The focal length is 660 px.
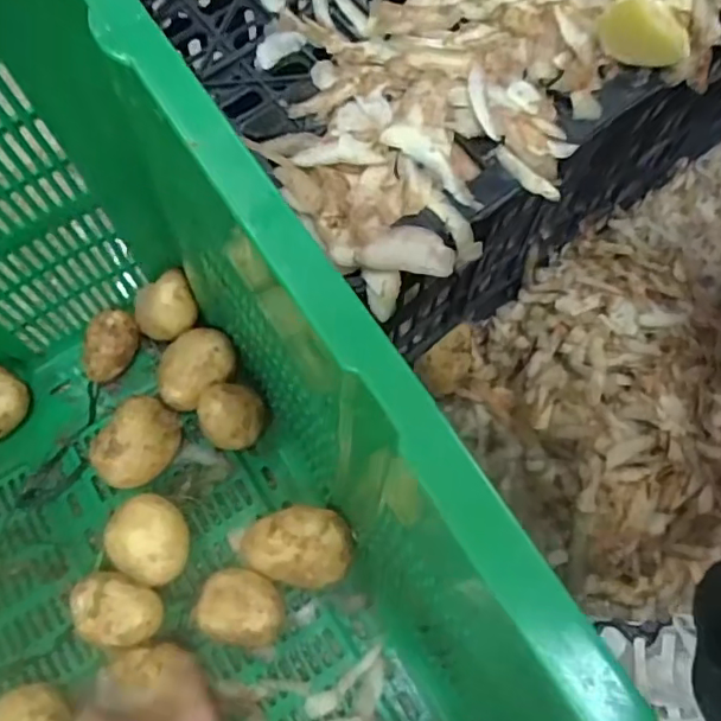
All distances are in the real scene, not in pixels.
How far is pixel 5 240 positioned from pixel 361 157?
0.288 m

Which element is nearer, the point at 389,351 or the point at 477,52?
the point at 389,351

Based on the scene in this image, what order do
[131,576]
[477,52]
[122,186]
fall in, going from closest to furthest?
[477,52] → [122,186] → [131,576]

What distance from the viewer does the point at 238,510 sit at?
593 mm

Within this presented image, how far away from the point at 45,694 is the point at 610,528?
46.9 cm

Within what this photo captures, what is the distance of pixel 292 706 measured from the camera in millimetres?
544

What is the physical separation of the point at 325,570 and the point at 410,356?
0.208m

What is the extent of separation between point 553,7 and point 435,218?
171 millimetres

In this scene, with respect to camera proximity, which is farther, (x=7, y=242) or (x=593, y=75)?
(x=7, y=242)

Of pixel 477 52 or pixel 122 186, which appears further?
pixel 122 186

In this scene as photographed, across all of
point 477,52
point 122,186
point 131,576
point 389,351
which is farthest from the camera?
point 131,576

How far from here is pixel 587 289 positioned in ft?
2.020

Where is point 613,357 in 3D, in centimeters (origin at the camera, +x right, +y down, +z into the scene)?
(22.1, -0.3, 58.3)

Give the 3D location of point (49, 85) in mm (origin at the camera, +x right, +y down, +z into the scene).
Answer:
(-185, -163, 395)

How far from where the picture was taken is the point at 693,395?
590mm

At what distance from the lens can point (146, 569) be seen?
0.526m

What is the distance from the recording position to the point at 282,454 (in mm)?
604

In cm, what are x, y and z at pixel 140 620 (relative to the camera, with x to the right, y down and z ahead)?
(-16.9, 20.0, 50.7)

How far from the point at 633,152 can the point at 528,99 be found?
22.7cm

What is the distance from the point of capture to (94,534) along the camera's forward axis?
588mm

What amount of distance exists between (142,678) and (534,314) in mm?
448

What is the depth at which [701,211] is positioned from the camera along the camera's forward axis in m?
0.700

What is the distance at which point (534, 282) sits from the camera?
0.646m
